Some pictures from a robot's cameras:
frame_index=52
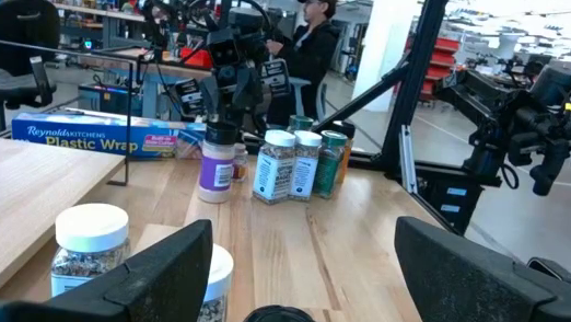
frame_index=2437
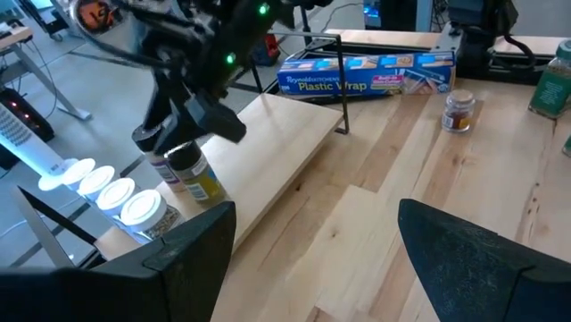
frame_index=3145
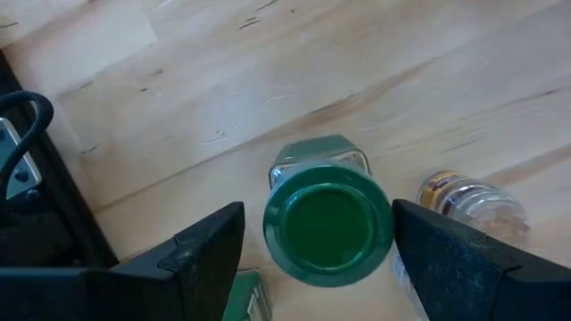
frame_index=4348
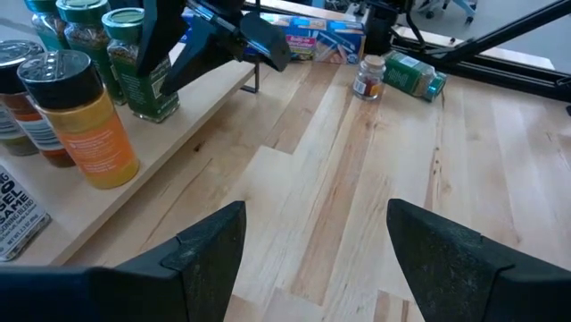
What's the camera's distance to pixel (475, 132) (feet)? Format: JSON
{"result_ft": 1.4}

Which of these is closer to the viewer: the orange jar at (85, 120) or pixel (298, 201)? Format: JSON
{"result": "orange jar at (85, 120)"}

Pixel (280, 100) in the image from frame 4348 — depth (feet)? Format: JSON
{"result_ft": 1.5}

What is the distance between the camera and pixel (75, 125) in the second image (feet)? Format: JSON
{"result_ft": 8.5}

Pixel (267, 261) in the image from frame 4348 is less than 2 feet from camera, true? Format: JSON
{"result": true}

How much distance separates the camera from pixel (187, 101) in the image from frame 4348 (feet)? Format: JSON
{"result_ft": 1.2}

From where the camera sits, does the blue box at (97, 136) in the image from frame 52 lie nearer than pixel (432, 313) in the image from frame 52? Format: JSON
{"result": false}

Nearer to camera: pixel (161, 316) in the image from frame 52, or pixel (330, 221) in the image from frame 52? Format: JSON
{"result": "pixel (161, 316) in the image from frame 52"}

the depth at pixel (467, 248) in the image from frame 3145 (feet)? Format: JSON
{"result_ft": 0.2}

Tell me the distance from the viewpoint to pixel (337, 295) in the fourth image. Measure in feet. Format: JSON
{"result_ft": 0.8}

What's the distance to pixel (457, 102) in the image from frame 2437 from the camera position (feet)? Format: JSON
{"result_ft": 1.4}

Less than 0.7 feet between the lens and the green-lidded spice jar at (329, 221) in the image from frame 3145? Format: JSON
{"result": true}

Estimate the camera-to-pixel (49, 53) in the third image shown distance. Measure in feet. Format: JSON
{"result_ft": 0.7}

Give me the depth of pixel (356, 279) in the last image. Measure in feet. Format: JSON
{"result_ft": 0.9}

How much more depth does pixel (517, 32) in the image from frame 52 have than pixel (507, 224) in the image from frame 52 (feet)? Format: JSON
{"result_ft": 3.8}

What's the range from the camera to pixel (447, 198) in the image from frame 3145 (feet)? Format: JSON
{"result_ft": 0.6}

